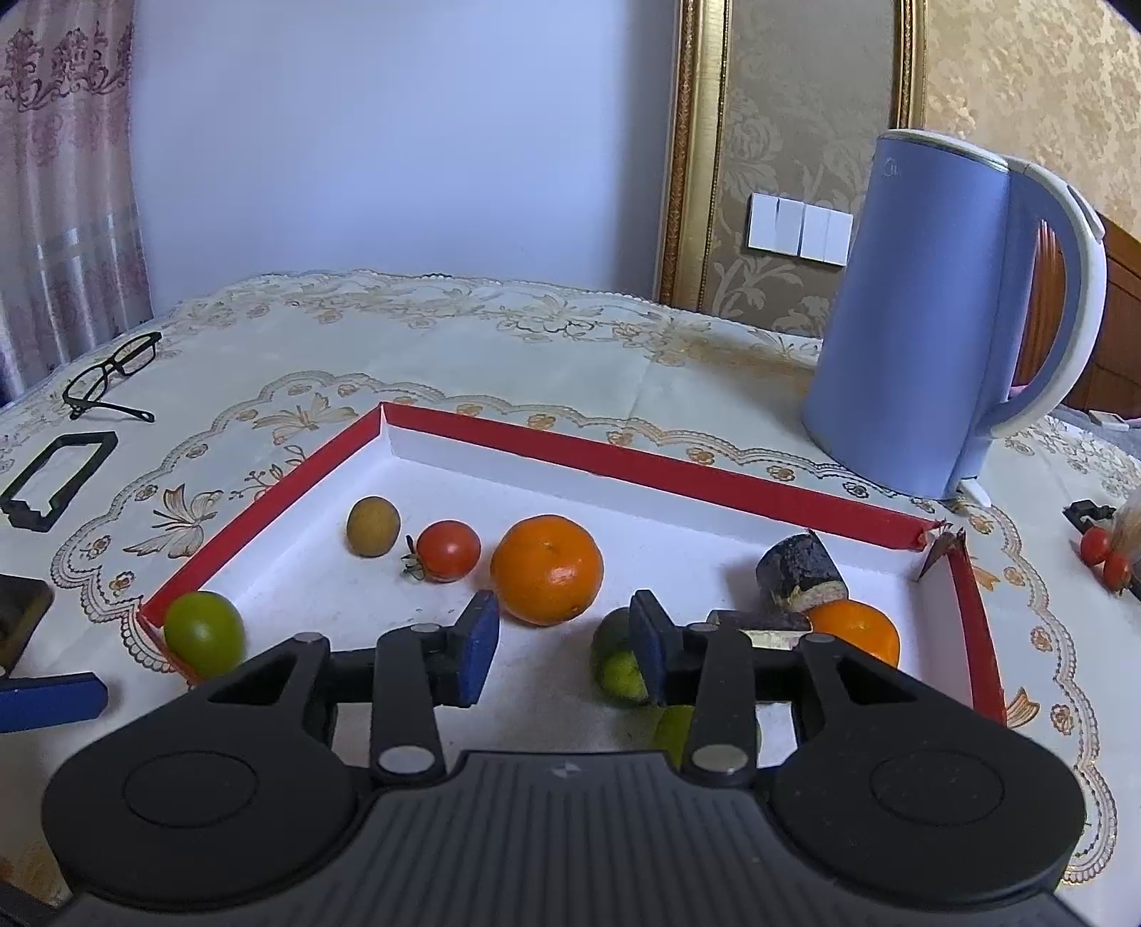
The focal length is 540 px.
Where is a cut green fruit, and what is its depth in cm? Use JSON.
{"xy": [204, 632], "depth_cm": 15.9}
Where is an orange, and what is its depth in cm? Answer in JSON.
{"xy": [548, 561], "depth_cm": 19.5}
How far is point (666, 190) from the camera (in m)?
0.723
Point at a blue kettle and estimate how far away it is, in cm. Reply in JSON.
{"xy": [909, 400], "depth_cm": 27.6}
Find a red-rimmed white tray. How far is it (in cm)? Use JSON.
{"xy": [679, 529], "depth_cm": 25.9}
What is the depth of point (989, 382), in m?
0.246
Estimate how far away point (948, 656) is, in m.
0.177
